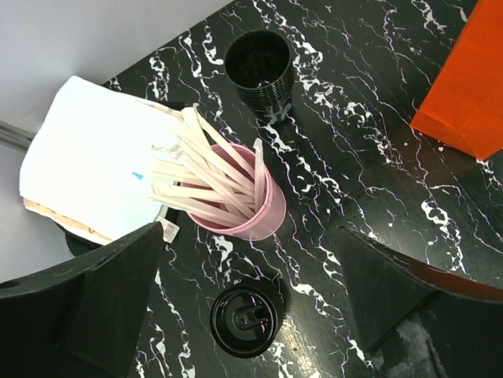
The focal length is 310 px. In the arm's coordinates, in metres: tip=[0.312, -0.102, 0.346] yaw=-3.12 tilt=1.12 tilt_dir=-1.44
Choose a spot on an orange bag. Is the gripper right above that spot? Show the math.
Orange bag: at (460, 113)
Going straight down, the gripper lands at: (298, 257)
Gap right in the picture ≈ 0.211 m
Gap up in the picture ≈ 0.169 m
Picture right, in the arm's axes = (cos(yaw), sin(yaw)) = (cos(-3.12), sin(-3.12)) = (-1.000, -0.022)
Picture up, in the arm's axes = (-sin(yaw), cos(yaw)) = (0.022, -1.000)
Move = gap right × picture right + gap up × picture up = 0.211 × (-1.000, -0.022) + 0.169 × (0.022, -1.000) = (-0.207, -0.174) m
Target = tip + move = (0.312, -0.102) + (-0.207, -0.174) = (0.105, -0.276) m
Distance to move = √((-0.207)² + (-0.174)²) = 0.270 m
Lined up (within 0.02 m)? 0.270 ≥ 0.02, so no
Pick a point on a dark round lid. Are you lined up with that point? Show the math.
Dark round lid: at (245, 326)
Going straight down, the gripper lands at: (298, 257)
Gap right in the picture ≈ -0.067 m
Gap up in the picture ≈ -0.092 m
Picture right, in the arm's axes = (cos(yaw), sin(yaw)) = (cos(-3.12), sin(-3.12)) = (-1.000, -0.022)
Picture up, in the arm's axes = (-sin(yaw), cos(yaw)) = (0.022, -1.000)
Move = gap right × picture right + gap up × picture up = -0.067 × (-1.000, -0.022) + (-0.092) × (0.022, -1.000) = (0.065, 0.093) m
Target = tip + move = (0.312, -0.102) + (0.065, 0.093) = (0.377, -0.009) m
Distance to move = √(0.065² + 0.093²) = 0.113 m
Lined up (within 0.02 m)? 0.113 ≥ 0.02, so no
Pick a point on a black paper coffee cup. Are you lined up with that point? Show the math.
Black paper coffee cup: at (259, 67)
Going straight down, the gripper lands at: (298, 257)
Gap right in the picture ≈ -0.044 m
Gap up in the picture ≈ 0.278 m
Picture right, in the arm's axes = (cos(yaw), sin(yaw)) = (cos(-3.12), sin(-3.12)) = (-1.000, -0.022)
Picture up, in the arm's axes = (-sin(yaw), cos(yaw)) = (0.022, -1.000)
Move = gap right × picture right + gap up × picture up = -0.044 × (-1.000, -0.022) + 0.278 × (0.022, -1.000) = (0.050, -0.277) m
Target = tip + move = (0.312, -0.102) + (0.050, -0.277) = (0.362, -0.379) m
Distance to move = √(0.050² + (-0.277)²) = 0.281 m
Lined up (within 0.02 m)? 0.281 ≥ 0.02, so no
